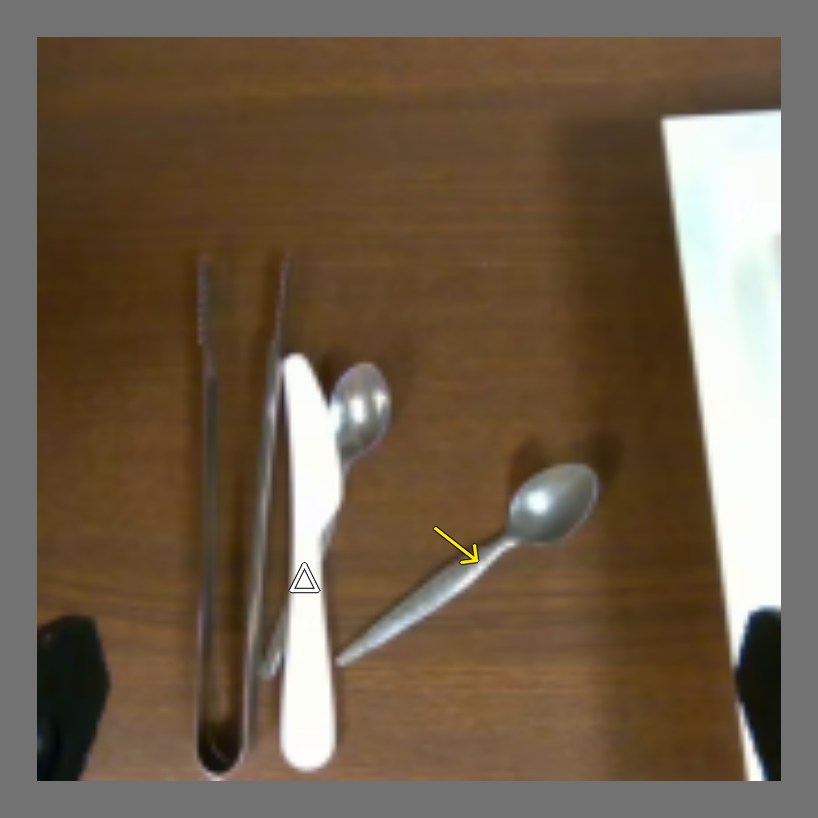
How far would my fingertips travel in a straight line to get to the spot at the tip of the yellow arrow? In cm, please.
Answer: ~19.8cm
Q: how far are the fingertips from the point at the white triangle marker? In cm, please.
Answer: ~20.7cm
